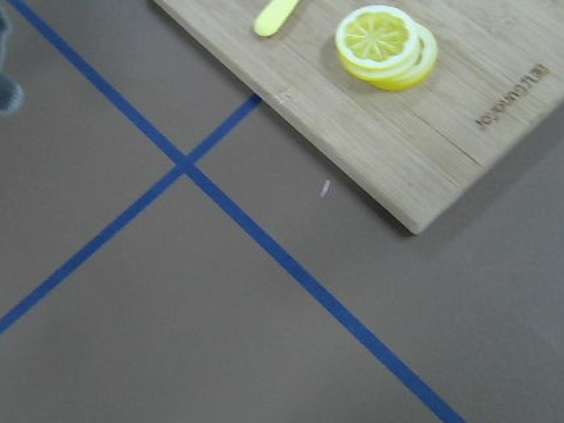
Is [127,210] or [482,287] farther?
[127,210]

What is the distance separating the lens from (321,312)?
0.42 metres

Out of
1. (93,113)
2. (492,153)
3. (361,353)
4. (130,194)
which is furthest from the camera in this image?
(93,113)

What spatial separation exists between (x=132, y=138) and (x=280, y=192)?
0.434ft

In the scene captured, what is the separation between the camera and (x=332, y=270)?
0.43 metres

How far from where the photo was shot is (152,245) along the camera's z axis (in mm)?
453

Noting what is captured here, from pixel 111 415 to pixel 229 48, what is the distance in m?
0.30

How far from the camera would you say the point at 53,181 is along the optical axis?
0.48m

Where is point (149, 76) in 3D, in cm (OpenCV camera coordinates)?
(-11.2, -11.5, 51.4)

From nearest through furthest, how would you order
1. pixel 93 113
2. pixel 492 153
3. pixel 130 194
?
pixel 492 153 < pixel 130 194 < pixel 93 113

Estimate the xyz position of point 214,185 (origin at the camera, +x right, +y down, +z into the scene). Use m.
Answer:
(-0.052, -0.020, 0.468)

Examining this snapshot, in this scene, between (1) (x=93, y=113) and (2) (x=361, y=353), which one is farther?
(1) (x=93, y=113)

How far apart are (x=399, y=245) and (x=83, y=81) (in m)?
0.30

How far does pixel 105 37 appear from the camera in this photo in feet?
1.76

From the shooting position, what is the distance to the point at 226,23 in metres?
0.51

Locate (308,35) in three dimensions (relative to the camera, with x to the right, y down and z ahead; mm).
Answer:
(21, -141, 495)

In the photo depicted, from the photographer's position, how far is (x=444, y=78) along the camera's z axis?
46.7 cm

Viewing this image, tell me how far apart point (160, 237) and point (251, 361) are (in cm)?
11.7

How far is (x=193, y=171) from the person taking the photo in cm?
47.5

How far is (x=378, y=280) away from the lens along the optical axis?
42.7 centimetres

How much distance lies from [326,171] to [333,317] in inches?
4.42

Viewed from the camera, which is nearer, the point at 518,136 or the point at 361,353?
the point at 361,353

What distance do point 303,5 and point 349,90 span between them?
90mm
